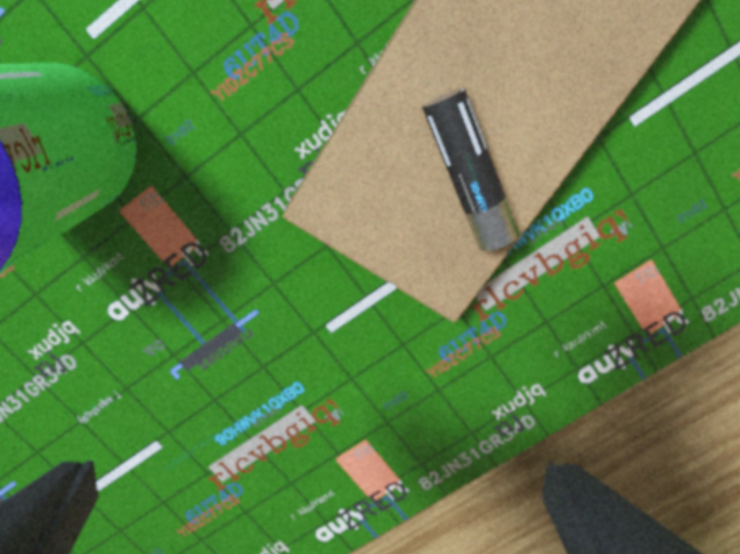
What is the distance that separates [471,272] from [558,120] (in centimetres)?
7.4

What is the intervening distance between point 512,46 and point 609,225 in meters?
0.103

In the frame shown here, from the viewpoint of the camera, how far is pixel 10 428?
0.335 metres

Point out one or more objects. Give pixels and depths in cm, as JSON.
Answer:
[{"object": "box", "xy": [525, 69], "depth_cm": 26.7}, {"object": "battery", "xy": [471, 169], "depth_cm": 26.0}]

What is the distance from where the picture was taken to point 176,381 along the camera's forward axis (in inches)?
13.01

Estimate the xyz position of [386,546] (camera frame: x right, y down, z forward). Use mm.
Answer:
(12, 206, 488)

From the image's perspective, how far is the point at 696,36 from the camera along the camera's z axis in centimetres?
29.0

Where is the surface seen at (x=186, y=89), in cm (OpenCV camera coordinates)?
(-8.1, -8.3, 28.5)

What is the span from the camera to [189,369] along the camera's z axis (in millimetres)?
329

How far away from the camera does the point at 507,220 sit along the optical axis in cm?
26.9

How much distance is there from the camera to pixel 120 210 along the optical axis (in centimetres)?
30.1

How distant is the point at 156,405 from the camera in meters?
0.334

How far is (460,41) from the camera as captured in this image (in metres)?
0.262
